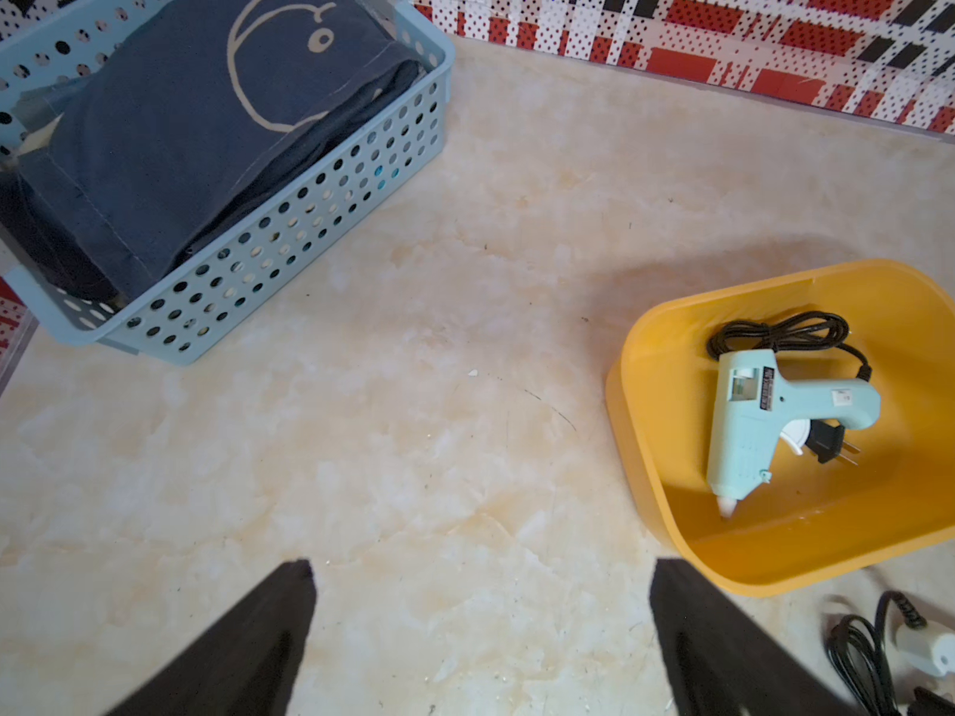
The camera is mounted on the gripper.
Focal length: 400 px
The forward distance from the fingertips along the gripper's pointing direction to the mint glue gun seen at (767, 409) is 166mm.
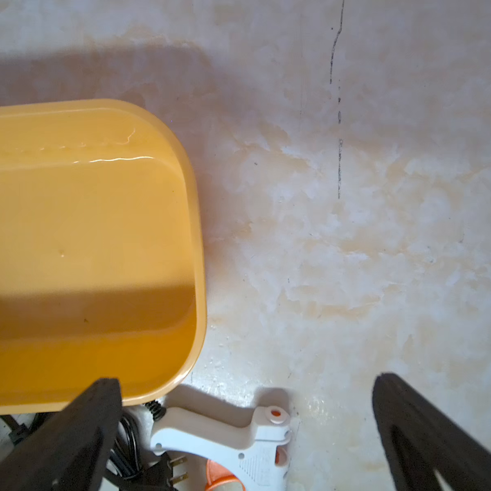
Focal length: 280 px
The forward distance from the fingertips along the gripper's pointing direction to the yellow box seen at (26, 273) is 124mm.
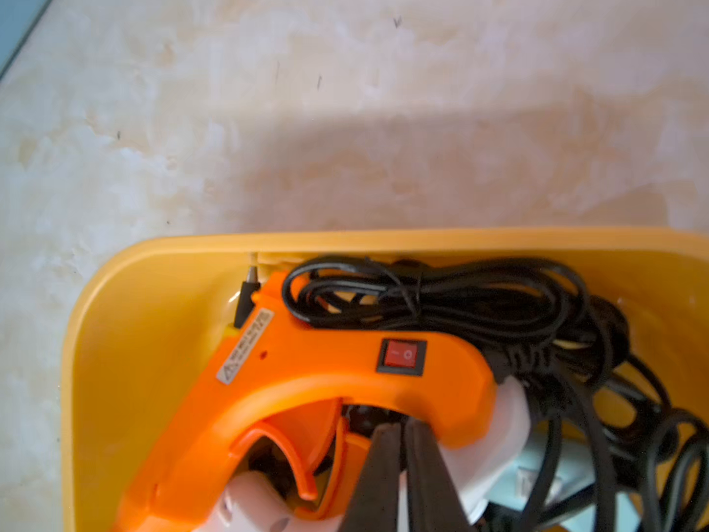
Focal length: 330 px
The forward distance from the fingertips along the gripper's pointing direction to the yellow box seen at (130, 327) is 52mm.
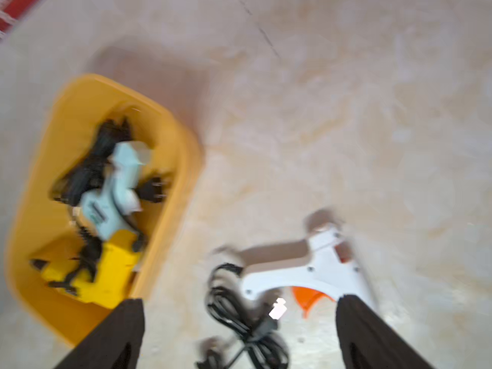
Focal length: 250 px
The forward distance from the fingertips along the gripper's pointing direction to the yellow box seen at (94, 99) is 221mm.
